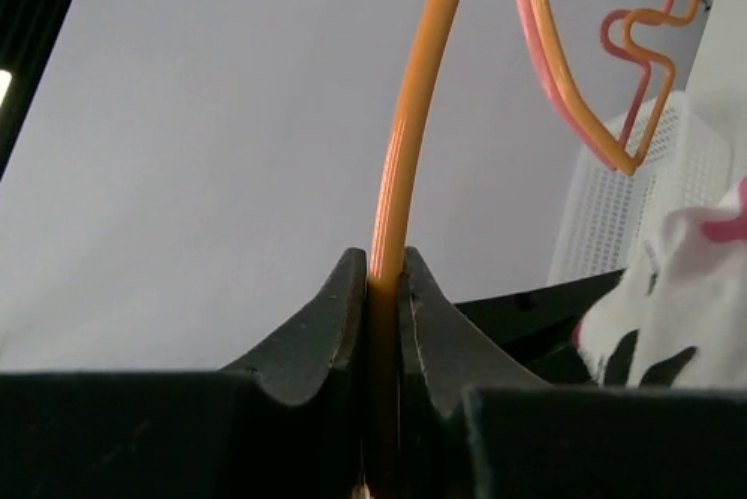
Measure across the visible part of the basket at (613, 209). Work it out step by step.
Physical span ~ 28.3 cm
Opposite edges: (558, 238), (713, 130)
Span in the image = sqrt((713 - 558)**2 + (238 - 130)**2) = 189 px
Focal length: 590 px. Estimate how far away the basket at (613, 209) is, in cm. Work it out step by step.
Distance = focal length * physical span / span in the image = 590 * 28.3 / 189 = 88.3 cm
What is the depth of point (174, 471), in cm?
3.1
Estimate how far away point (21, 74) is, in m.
2.821
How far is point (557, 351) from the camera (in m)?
0.210
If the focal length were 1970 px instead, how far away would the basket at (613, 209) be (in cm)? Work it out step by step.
Distance = focal length * physical span / span in the image = 1970 * 28.3 / 189 = 295.0 cm
